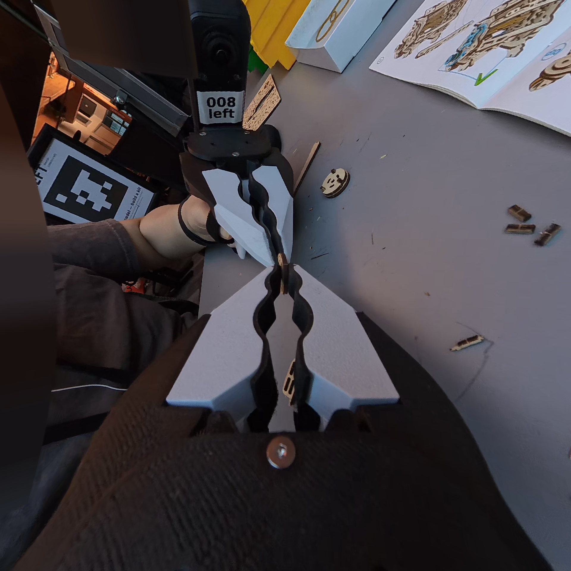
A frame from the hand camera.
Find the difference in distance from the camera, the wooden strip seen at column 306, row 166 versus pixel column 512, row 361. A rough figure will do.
6 inches
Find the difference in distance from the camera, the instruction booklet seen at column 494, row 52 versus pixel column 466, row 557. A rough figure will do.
4 inches
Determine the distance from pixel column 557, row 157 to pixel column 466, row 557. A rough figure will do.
6 inches
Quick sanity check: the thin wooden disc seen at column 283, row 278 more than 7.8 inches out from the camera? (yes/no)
no
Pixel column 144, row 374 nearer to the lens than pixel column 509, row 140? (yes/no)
yes
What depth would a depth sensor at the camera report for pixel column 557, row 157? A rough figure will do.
4 inches
